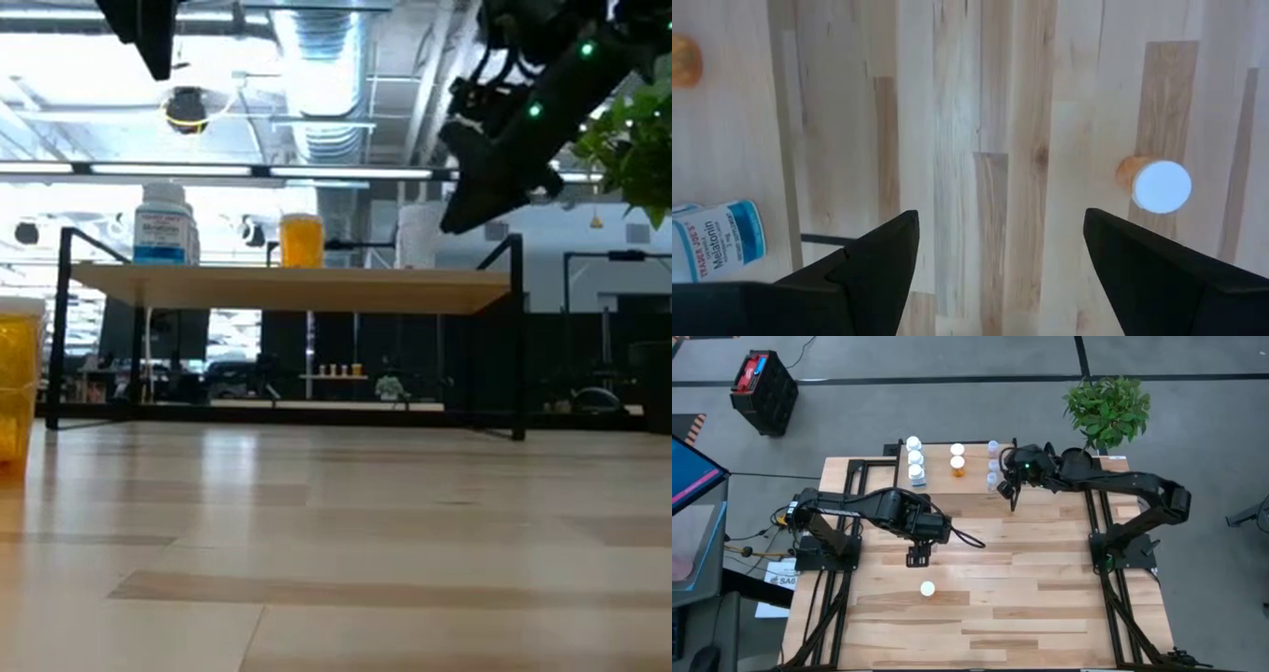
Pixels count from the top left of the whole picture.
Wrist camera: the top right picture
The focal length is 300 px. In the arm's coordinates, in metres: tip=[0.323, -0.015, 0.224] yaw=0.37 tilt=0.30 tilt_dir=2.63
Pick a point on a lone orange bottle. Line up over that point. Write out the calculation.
Lone orange bottle: pixel (1157, 185)
Spot straight below the gripper: (1023, 164)
Error right in the image ~ 0.110 m
Error up in the image ~ -0.008 m
Image right, in the arm's axes = (cos(yaw), sin(yaw)) = (cos(0.37), sin(0.37)) = (0.932, 0.362)
Image up, in the arm's axes = (-sin(yaw), cos(yaw)) = (-0.362, 0.932)
Move = error right * image right + error up * image up = 0.110 * (0.932, 0.362) + (-0.008) * (-0.362, 0.932) = (0.105, 0.032) m
Target = tip + move = (0.323, -0.015) + (0.105, 0.032) = (0.428, 0.017) m
Distance to move = sqrt(0.105**2 + 0.032**2) = 0.110 m
Lined up before the move (within 0.02 m)? 0.110 >= 0.02, so no
